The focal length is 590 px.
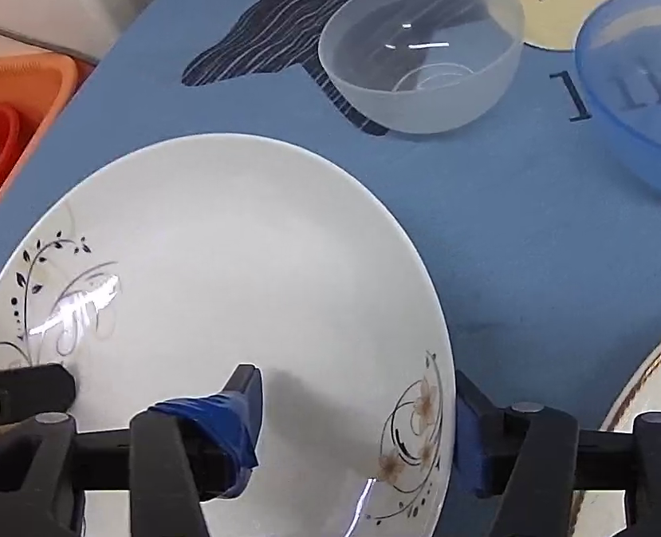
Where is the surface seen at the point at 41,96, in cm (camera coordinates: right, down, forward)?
(-33.4, -19.2, 60.8)

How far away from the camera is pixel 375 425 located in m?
0.143

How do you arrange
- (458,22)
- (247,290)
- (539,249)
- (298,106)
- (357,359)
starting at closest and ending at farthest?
(357,359) → (247,290) → (539,249) → (458,22) → (298,106)

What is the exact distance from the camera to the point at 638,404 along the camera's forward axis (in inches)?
5.55

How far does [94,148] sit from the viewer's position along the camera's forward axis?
331 mm

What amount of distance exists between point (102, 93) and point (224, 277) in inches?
9.76

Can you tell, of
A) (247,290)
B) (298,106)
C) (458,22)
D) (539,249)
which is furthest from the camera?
(298,106)

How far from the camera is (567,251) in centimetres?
20.3

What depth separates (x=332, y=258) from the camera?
0.530 ft

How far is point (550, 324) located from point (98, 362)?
0.152 m

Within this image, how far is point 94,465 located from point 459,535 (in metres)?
0.101

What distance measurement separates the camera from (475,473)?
9.5cm

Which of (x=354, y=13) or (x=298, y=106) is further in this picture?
(x=298, y=106)

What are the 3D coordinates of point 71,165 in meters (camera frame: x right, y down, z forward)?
(-0.156, -0.060, 0.330)

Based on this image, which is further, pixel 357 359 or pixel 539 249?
pixel 539 249

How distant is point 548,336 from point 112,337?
14.6 centimetres

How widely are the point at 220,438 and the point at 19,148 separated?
64.1cm

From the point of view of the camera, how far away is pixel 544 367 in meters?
0.185

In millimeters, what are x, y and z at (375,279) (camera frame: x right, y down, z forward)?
(11, 3, 151)

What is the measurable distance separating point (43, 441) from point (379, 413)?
0.275 ft

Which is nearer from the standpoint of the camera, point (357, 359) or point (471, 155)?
point (357, 359)

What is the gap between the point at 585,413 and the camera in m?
0.172

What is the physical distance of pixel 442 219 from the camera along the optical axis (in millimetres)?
227
